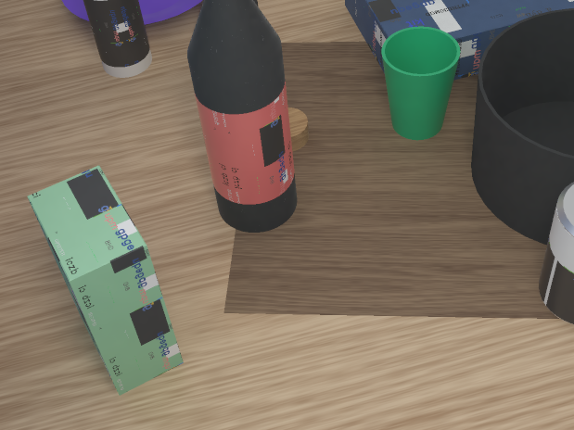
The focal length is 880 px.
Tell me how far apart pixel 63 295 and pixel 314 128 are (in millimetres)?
301

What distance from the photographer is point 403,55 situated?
861 millimetres

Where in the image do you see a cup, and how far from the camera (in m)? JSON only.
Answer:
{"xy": [419, 92], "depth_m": 0.817}

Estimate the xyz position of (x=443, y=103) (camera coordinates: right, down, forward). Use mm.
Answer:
(151, -108, 844)

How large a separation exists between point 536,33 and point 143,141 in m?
0.403

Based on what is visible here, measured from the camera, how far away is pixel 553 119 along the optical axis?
0.876m

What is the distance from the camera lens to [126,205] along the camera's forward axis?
85.0cm

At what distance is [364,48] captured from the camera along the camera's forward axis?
0.975 metres

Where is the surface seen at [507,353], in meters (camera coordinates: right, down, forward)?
(0.178, 0.112, 0.713)

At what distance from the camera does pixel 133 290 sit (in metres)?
0.635

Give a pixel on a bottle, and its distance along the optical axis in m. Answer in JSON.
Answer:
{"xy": [240, 89], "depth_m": 0.681}

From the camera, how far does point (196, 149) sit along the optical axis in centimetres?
89.2

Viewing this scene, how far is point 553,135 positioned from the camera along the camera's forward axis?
33.89 inches

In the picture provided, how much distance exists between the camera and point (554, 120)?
874 mm

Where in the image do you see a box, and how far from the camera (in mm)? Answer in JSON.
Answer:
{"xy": [108, 277], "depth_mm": 613}
